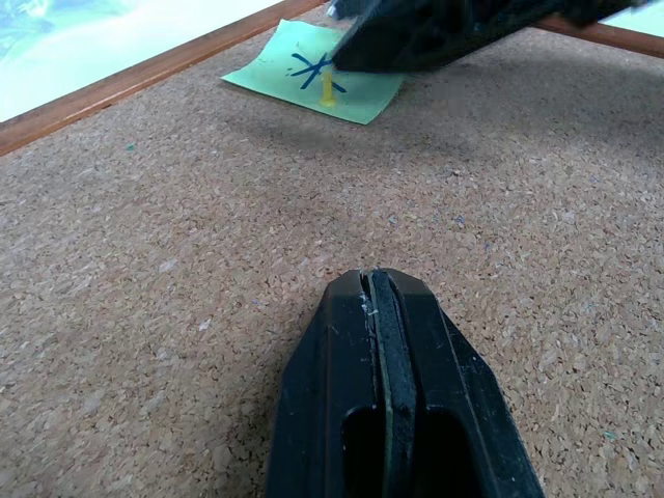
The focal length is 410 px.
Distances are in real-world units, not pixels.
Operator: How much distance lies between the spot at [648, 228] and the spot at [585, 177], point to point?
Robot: 0.025 meters
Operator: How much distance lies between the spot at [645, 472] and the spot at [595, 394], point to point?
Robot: 0.016 meters
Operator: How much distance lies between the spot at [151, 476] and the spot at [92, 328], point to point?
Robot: 0.042 meters
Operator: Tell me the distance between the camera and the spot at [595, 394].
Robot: 0.090 meters
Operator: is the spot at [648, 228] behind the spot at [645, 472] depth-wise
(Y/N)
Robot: Y
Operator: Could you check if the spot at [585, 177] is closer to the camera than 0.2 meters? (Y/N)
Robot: Y
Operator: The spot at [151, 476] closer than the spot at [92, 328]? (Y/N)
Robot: Y
